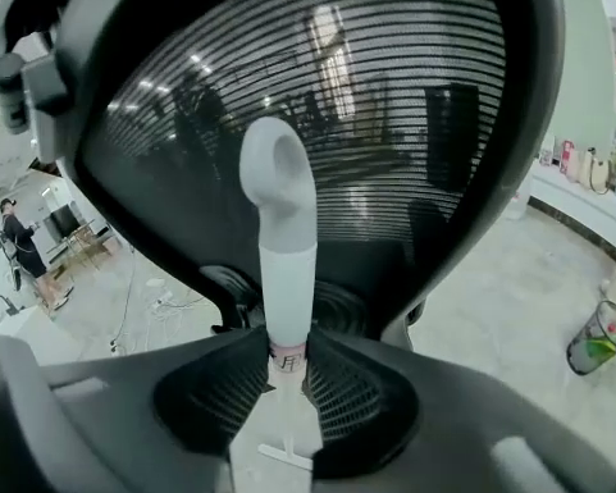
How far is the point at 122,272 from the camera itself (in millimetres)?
1950

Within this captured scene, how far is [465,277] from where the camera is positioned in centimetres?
103.6

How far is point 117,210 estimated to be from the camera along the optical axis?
0.826 ft

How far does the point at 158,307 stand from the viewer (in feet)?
4.28

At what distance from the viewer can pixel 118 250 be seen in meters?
2.65

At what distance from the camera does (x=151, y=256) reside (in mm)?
308

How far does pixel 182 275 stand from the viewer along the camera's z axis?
353mm

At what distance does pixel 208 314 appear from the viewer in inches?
47.56
